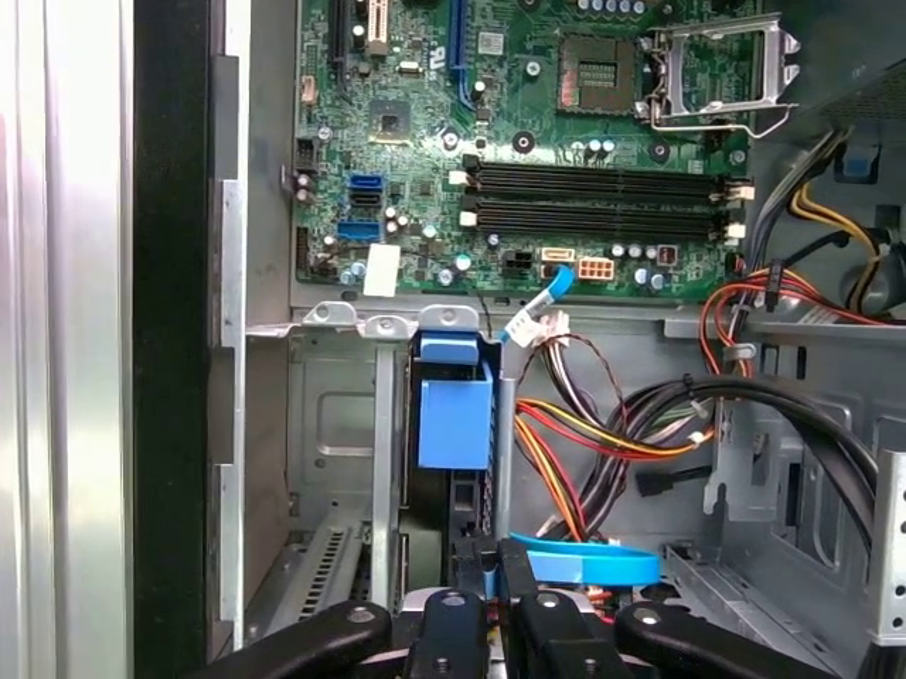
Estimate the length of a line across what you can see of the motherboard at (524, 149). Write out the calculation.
Actual size ≈ 24.3 cm
Endpoints: (296, 149), (746, 149)
Apparent size = 746 - 296 = 450 px
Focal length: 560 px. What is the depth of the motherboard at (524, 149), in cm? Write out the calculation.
Distance from the camera = focal length * actual size / apparent size = 560 * 24.3 / 450 = 30.2 cm
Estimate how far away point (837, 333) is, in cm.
22.9
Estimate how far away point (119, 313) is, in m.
0.141
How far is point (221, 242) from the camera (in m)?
0.148
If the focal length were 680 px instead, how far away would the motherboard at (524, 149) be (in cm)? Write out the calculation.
Distance from the camera = focal length * actual size / apparent size = 680 * 24.3 / 450 = 36.7 cm
